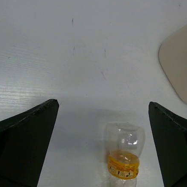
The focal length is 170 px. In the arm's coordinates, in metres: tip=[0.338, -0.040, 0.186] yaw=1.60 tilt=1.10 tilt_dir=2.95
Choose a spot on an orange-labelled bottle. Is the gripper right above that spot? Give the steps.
Orange-labelled bottle: pixel (124, 157)
Going straight down, the gripper lands at: (68, 109)
Offset right in the image ≈ 0.101 m
Offset up in the image ≈ -0.086 m
Image right, in the arm's axes = (cos(yaw), sin(yaw)) = (cos(1.60), sin(1.60)) = (-0.029, 1.000)
Image up, in the arm's axes = (-sin(yaw), cos(yaw)) = (-1.000, -0.029)
Move = offset right * image right + offset up * image up = 0.101 * (-0.029, 1.000) + (-0.086) * (-1.000, -0.029) = (0.083, 0.103) m
Goal = tip + move = (0.338, -0.040) + (0.083, 0.103) = (0.421, 0.063) m
Length of the move = sqrt(0.083^2 + 0.103^2) = 0.132 m
Lined up (within 0.02 m)? 0.132 >= 0.02, so no
